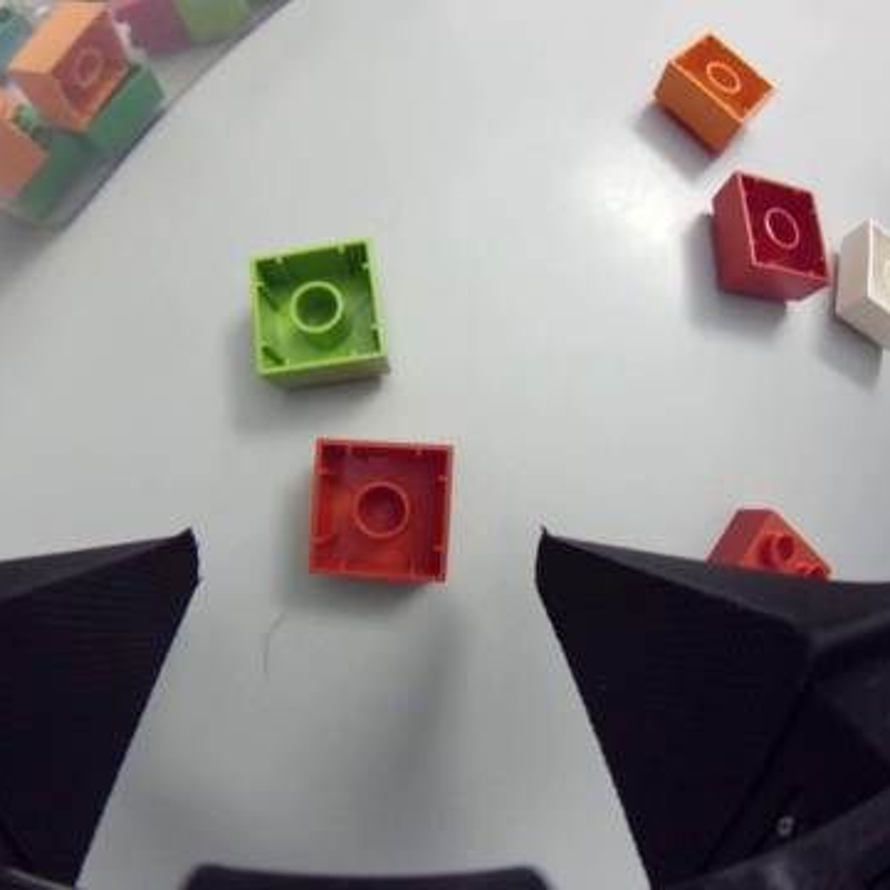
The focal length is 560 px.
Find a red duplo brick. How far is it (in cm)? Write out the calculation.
Pixel: (379, 480)
Edges: (377, 577), (384, 443)
Size in pixels = sqrt((384 - 377)^2 + (577 - 443)^2) = 134 px
True size ≈ 3.3 cm
Depth = focal length * true size / size in pixels = 560 * 3.3 / 134 = 13.8 cm
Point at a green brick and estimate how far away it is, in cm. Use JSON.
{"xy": [315, 285], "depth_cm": 13.6}
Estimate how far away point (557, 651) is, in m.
0.136
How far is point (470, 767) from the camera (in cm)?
13.3
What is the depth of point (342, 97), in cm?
17.0
